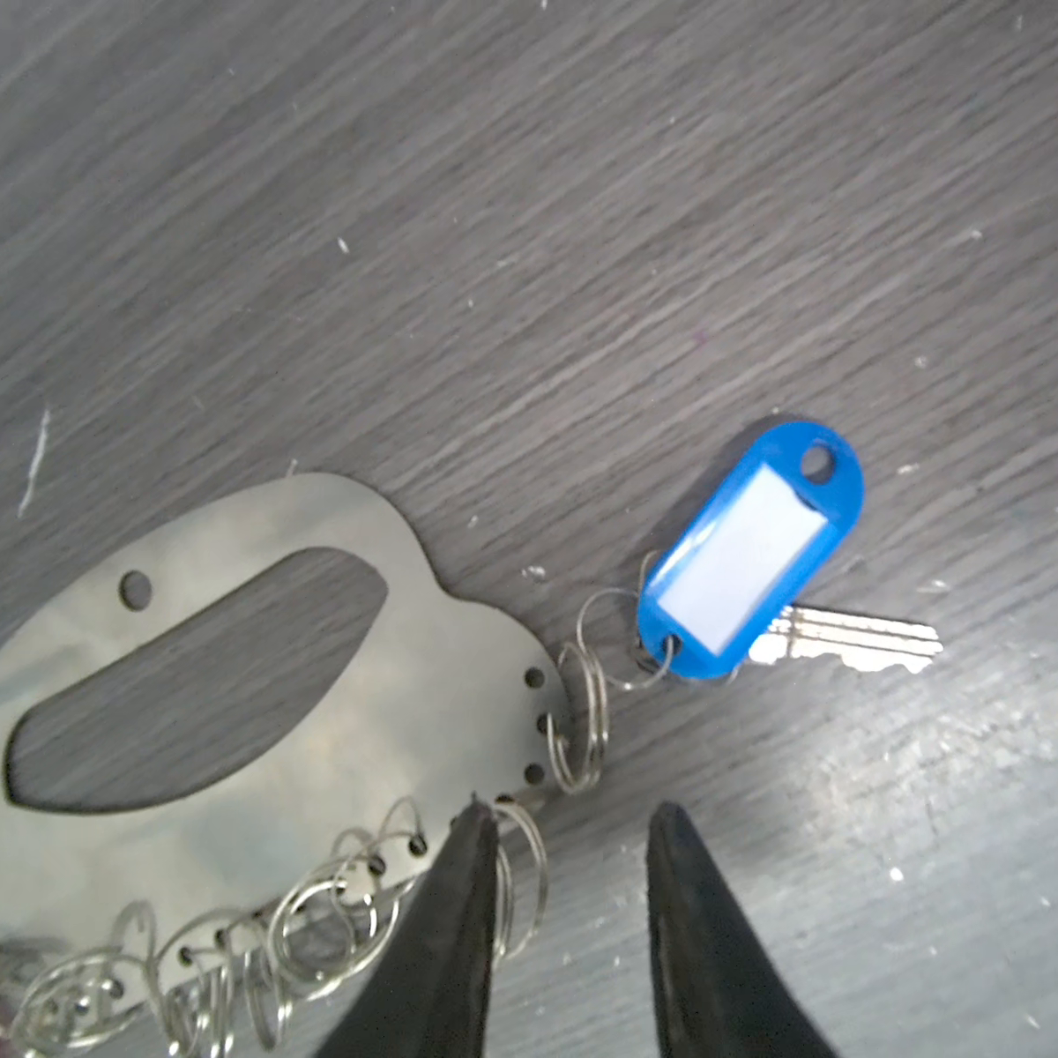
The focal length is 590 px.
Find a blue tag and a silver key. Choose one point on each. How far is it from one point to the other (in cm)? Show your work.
Blue tag: pixel (778, 516), depth ~ 10.4 cm
Silver key: pixel (873, 644), depth ~ 10.6 cm
Difference in the image plane ~ 2.8 cm
Depth difference = 10.6 - 10.4 = 0.2 cm
Total distance = sqrt(difference in the image plane**2 + depth difference**2) = sqrt(2.8**2 + 0.2**2) = 2.8 cm
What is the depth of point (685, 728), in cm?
11.2
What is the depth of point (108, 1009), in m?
0.135
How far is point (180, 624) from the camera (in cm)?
12.7
